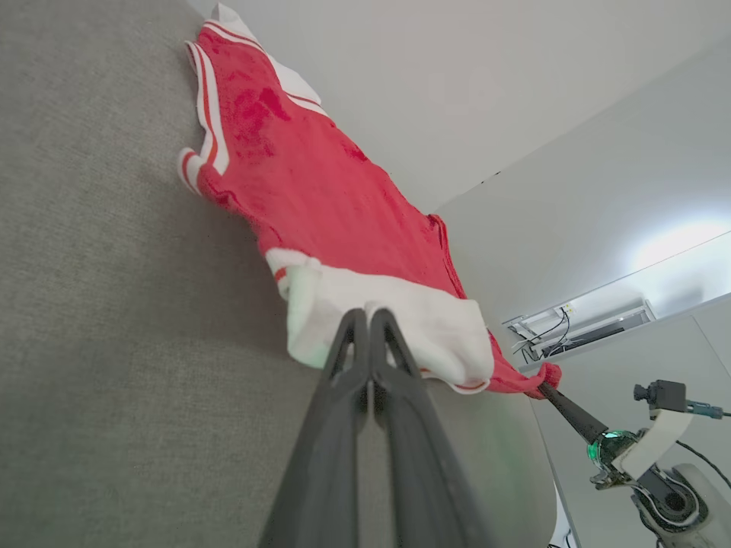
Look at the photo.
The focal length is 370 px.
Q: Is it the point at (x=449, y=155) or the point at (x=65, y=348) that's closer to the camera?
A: the point at (x=65, y=348)
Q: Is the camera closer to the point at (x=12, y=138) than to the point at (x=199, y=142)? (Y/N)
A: Y
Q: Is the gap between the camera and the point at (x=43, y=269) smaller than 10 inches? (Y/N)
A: Y
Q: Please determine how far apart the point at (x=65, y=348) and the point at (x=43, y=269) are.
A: approximately 1.3 inches
